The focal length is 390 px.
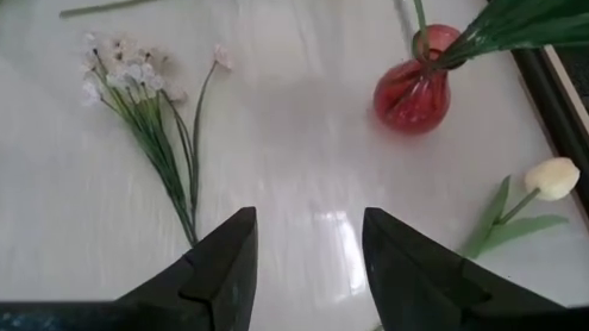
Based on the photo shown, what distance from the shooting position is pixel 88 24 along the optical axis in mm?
427

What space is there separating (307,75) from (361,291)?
8.60 inches

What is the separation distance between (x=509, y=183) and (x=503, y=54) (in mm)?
147

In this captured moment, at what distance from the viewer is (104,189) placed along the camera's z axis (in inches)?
14.09

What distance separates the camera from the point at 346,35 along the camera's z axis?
42.3 centimetres

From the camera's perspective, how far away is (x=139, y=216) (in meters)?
0.349

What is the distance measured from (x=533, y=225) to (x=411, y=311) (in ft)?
1.064

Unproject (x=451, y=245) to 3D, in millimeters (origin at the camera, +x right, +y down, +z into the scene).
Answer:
(137, 70, 343)

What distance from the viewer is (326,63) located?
410 mm

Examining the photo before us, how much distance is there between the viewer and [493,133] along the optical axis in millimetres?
382

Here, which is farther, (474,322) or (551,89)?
(551,89)

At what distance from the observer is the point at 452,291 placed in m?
0.064

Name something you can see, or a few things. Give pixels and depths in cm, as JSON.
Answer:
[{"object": "cream tulip", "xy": [550, 178], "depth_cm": 34.8}]

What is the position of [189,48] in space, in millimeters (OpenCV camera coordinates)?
(-116, -129, 416)

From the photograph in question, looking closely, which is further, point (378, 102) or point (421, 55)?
point (378, 102)

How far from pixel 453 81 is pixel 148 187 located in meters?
0.325

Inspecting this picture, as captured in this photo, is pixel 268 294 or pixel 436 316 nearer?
pixel 436 316

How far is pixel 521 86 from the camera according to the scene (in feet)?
1.315
